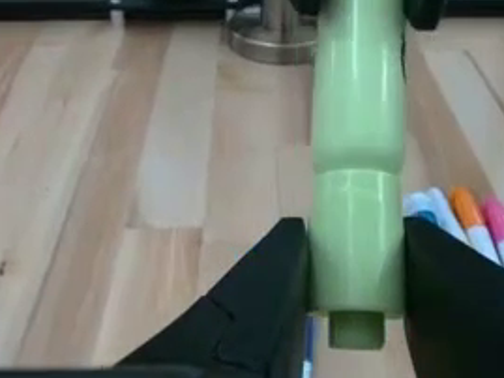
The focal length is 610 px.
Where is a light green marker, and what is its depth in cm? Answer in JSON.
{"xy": [358, 128], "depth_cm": 10.2}
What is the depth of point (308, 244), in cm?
9.5
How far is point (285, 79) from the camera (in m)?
0.490
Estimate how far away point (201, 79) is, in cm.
48.7
